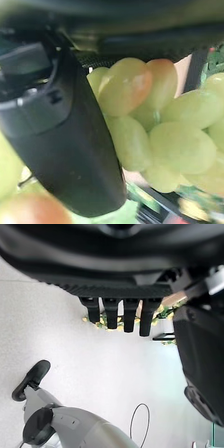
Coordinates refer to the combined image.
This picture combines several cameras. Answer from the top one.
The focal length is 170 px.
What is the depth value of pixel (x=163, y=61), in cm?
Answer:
The range from the camera to pixel (x=163, y=61) is 7.7 cm.
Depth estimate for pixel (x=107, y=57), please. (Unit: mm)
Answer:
The range from the camera to pixel (x=107, y=57) is 71 mm.
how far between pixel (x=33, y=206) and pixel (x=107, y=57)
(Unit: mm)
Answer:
Measured point to point, pixel (x=33, y=206) and pixel (x=107, y=57) are 63 mm apart.
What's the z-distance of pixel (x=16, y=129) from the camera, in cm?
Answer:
The camera sees pixel (x=16, y=129) at a depth of 5.4 cm.
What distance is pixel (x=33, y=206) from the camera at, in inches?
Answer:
The estimated depth of pixel (x=33, y=206) from the camera is 2.3 in.
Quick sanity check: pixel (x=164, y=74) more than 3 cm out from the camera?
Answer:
yes
